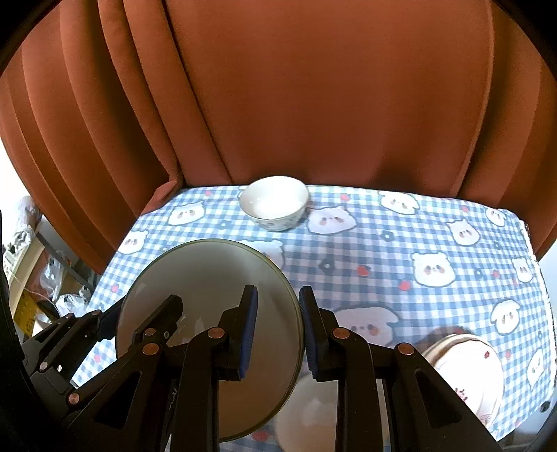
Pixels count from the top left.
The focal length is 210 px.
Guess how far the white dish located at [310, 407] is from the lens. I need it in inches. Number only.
8.6
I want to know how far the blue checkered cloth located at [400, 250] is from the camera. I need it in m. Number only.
0.362
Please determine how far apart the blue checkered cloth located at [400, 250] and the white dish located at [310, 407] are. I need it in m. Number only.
0.314
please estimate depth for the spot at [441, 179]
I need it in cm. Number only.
39.4
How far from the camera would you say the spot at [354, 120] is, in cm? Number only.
35.7
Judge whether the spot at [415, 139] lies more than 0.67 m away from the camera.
Nope
